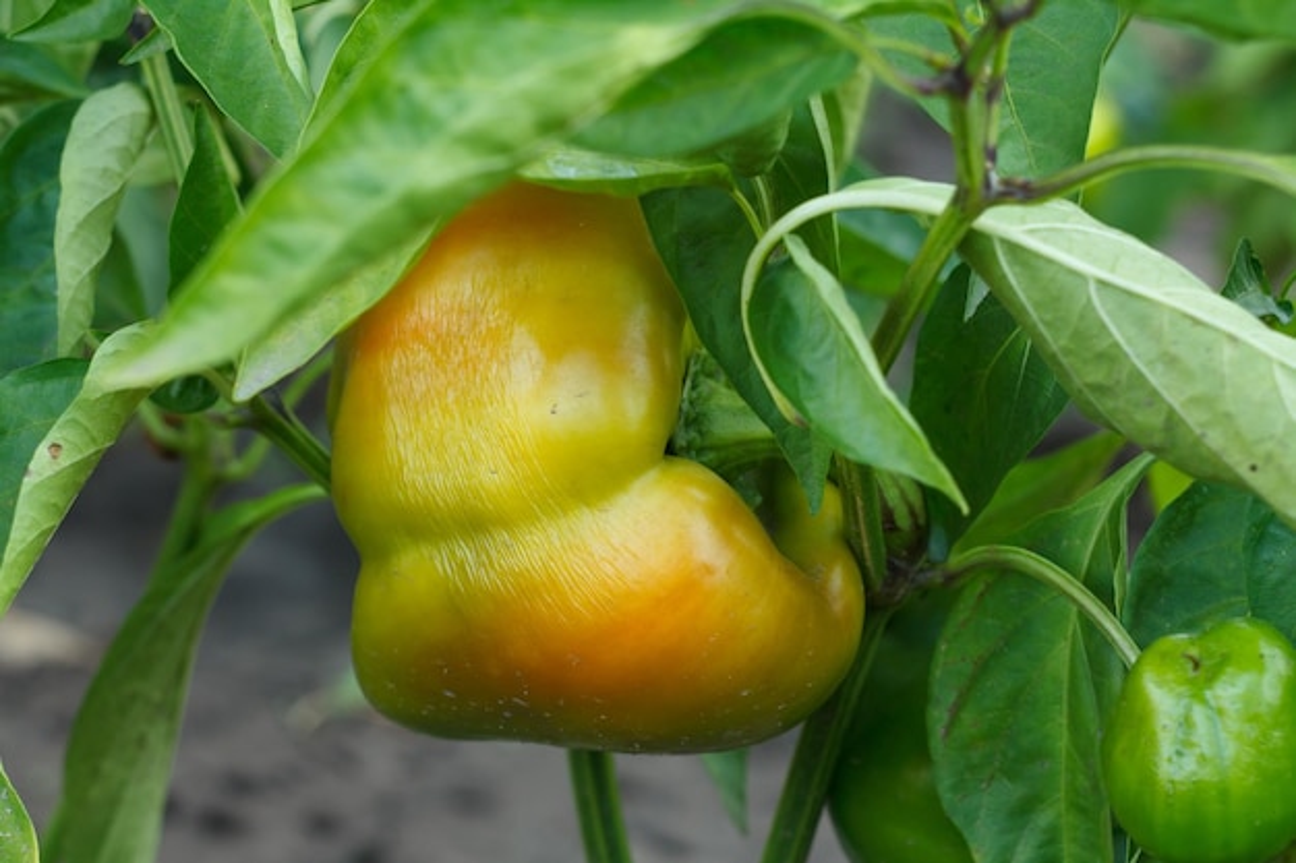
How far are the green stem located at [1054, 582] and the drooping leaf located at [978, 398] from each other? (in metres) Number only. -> 0.039
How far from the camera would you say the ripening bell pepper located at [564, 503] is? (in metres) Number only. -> 0.460
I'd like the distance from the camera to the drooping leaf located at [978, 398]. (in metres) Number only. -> 0.502
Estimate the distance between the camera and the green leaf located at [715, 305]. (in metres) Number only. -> 0.459
